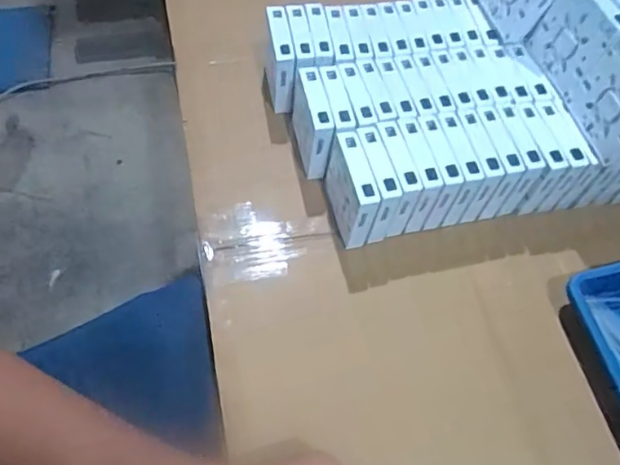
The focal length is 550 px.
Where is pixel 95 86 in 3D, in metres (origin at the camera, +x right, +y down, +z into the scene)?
(-0.662, -0.449, 1.672)

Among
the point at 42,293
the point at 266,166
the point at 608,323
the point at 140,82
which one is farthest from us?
the point at 140,82

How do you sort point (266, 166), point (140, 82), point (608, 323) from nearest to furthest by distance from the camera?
point (608, 323)
point (266, 166)
point (140, 82)

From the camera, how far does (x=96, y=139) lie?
5.184 ft

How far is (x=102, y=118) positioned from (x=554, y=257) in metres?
1.39

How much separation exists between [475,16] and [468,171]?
0.23m

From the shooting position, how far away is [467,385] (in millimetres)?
624

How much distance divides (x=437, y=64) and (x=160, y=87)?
1282 millimetres

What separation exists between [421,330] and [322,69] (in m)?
0.30

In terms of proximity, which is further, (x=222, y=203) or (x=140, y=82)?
(x=140, y=82)

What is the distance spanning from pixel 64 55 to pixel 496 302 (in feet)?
5.29

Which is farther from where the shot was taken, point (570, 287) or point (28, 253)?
point (28, 253)

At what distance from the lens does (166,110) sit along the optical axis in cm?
165.2

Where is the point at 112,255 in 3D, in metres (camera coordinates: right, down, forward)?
(-0.515, 0.061, 1.422)

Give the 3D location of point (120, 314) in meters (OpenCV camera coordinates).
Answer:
(-0.188, 0.081, 0.540)

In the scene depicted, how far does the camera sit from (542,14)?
1.942ft

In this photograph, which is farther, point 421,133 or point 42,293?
point 42,293

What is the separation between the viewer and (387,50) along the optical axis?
0.61 m

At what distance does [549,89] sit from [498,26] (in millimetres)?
96

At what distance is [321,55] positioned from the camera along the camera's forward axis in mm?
606

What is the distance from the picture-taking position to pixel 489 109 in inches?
22.88

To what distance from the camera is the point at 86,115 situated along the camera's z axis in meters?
1.61

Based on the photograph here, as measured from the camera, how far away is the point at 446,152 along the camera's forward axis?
547 millimetres
